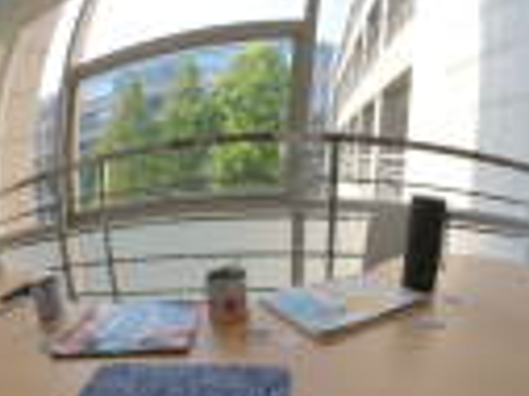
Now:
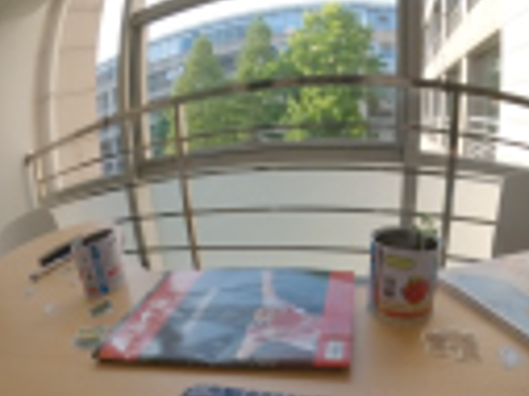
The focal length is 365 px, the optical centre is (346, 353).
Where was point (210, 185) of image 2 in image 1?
[129, 235]
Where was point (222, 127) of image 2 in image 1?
[140, 182]
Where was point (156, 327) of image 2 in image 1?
[85, 337]
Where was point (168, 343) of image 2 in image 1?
[92, 345]
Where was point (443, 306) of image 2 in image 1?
[257, 314]
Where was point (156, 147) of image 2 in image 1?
[84, 200]
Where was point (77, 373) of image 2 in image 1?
[38, 364]
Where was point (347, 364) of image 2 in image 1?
[187, 348]
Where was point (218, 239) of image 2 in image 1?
[136, 285]
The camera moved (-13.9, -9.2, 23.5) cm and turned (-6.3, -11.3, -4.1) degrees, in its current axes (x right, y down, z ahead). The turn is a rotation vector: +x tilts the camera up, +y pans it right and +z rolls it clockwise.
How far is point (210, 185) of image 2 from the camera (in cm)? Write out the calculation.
Same point in image 1: (129, 235)
Lens distortion: too large to triangulate
Depth by eye ≈ 169.1 cm
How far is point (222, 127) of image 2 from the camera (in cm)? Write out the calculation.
Same point in image 1: (140, 182)
Lens distortion: too large to triangulate
Depth by eye ≈ 150.6 cm
